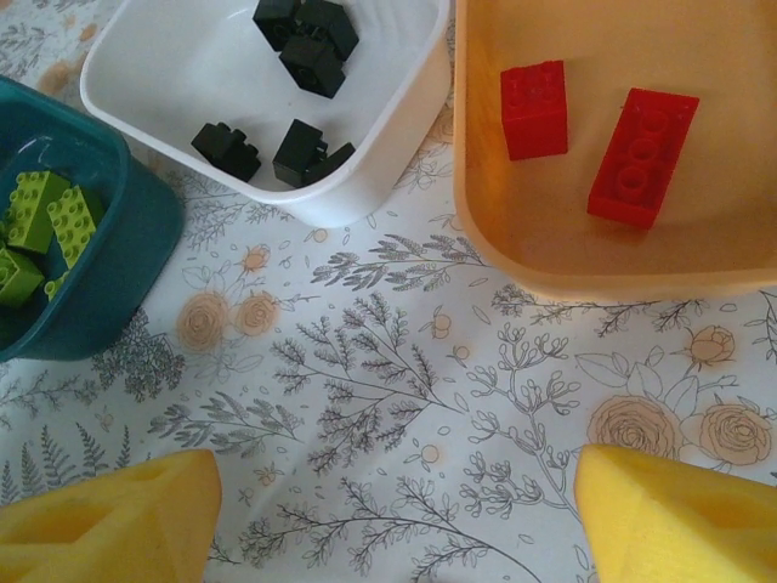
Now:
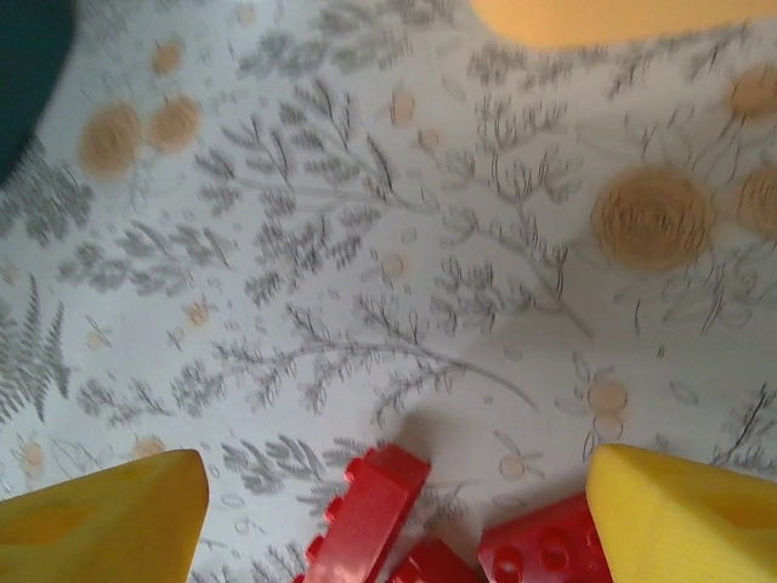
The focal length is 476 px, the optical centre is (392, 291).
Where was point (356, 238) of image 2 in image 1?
[401, 427]
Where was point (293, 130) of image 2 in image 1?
[353, 332]
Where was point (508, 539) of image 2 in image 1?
out of view
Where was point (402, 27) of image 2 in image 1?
[442, 261]
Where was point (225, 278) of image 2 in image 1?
[291, 448]
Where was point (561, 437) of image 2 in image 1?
out of view
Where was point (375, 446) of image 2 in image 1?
out of view
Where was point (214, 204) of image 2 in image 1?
[285, 385]
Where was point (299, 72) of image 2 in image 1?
[360, 286]
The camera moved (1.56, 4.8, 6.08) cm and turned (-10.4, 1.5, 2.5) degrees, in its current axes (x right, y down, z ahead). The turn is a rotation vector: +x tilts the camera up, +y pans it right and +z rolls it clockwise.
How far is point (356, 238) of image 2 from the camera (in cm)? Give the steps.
Same point in image 1: (401, 427)
Lens distortion: small
Without the rotation = (401, 427) rotated by (10.4, -1.5, -2.5) degrees = (392, 337)
Disparity in y = 337 - 238 = 99 px
Pixels from centre = 337 - 291 = 46 px
Depth = (focal length * move down - pixels from centre * move ahead) / disparity = (476 * 4.8 - 46 * 6.08) / 99 = (2284.8 - 279.68) / 99 = 2005.12 / 99 = 20.3 cm
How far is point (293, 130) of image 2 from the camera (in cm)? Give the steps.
Same point in image 1: (353, 332)
Lens distortion: small
Without the rotation = (353, 332) rotated by (10.4, -1.5, -2.5) degrees = (340, 247)
Disparity in y = 247 - 130 = 117 px
Pixels from centre = 247 - 291 = -44 px
Depth = (focal length * move down - pixels from centre * move ahead) / disparity = (476 * 4.8 - (-44) * 6.08) / 117 = (2284.8 - (-267.52)) / 117 = 2552.32 / 117 = 21.8 cm
